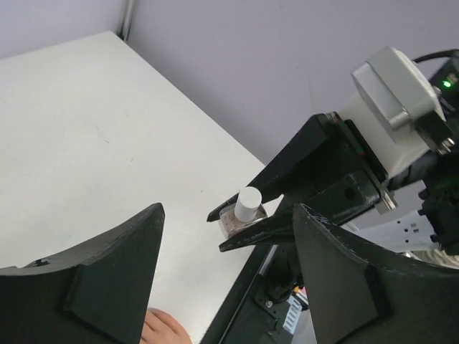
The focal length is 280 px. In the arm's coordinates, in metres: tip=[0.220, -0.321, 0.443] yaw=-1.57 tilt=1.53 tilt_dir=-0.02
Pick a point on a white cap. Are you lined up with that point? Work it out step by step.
White cap: pixel (249, 198)
Going straight down, the gripper lands at: (115, 325)
Offset right in the image ~ 0.027 m
Offset up in the image ~ 0.026 m
Image right, in the arm's axes = (cos(yaw), sin(yaw)) = (cos(-1.57), sin(-1.57)) = (0.001, -1.000)
Image up, in the arm's axes = (-sin(yaw), cos(yaw)) = (1.000, 0.001)
Move = offset right * image right + offset up * image up = 0.027 * (0.001, -1.000) + 0.026 * (1.000, 0.001) = (0.026, -0.027) m
Goal = tip + move = (0.220, -0.321) + (0.026, -0.027) = (0.246, -0.348) m
Distance to move = sqrt(0.026**2 + (-0.027)**2) = 0.037 m
Lined up (within 0.02 m)? 0.037 >= 0.02, so no
